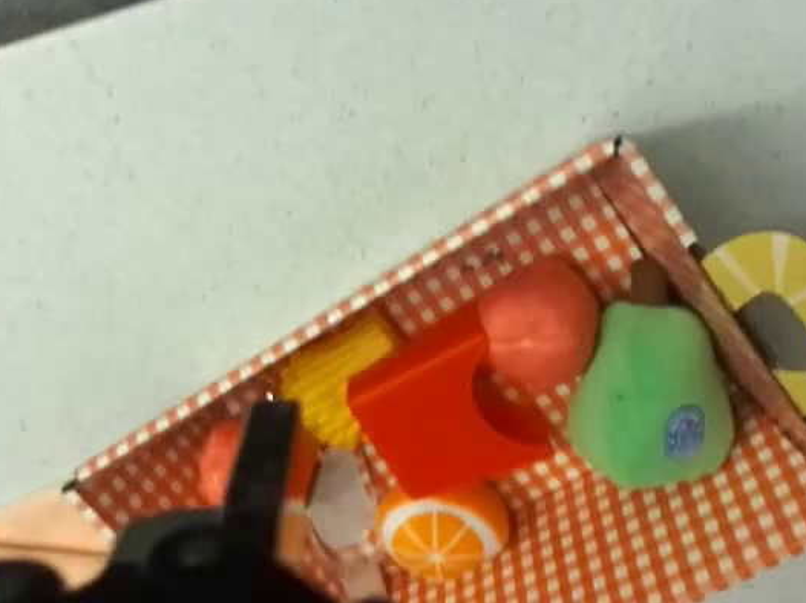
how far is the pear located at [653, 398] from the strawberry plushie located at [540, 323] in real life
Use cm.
approx. 5 centimeters
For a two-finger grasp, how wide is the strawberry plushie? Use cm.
approx. 5 centimeters
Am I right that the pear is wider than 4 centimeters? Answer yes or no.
yes
